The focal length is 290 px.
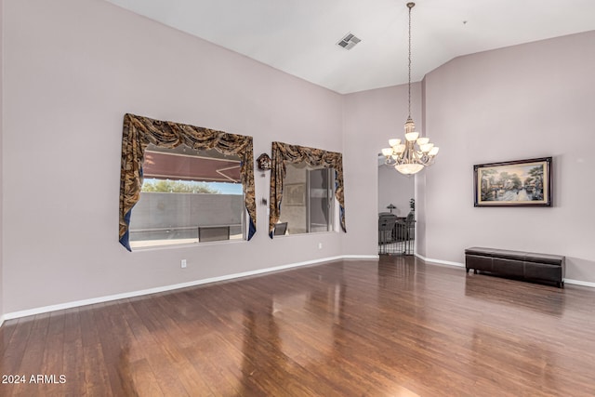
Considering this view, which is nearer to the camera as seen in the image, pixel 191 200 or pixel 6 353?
pixel 6 353

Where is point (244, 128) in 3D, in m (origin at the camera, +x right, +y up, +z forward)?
(-0.98, 1.30, 5.43)

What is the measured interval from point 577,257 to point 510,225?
40.3 inches

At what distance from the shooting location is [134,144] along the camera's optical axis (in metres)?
4.17

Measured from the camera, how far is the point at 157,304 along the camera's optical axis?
3.90 meters

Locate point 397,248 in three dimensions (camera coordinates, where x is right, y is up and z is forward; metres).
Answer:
(2.97, -1.49, 8.66)

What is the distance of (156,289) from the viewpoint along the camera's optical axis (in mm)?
4395

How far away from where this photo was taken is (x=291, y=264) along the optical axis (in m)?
6.10

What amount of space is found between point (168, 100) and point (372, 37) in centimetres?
377

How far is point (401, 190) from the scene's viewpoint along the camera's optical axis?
12234mm

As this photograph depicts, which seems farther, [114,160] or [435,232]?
[435,232]

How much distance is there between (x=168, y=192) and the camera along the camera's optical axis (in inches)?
192

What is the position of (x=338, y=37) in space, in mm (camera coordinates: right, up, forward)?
(747, 2903, 5262)

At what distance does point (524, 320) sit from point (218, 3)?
577 cm

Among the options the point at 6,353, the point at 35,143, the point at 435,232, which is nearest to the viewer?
the point at 6,353

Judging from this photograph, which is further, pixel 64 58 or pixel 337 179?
pixel 337 179

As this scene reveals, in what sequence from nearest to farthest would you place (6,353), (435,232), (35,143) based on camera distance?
(6,353)
(35,143)
(435,232)

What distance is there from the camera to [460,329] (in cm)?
314

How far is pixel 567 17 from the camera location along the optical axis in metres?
4.56

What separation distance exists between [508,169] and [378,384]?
201 inches

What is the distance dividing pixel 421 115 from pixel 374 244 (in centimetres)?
325

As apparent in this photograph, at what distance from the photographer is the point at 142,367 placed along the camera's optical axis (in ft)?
7.88

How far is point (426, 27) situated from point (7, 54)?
605cm
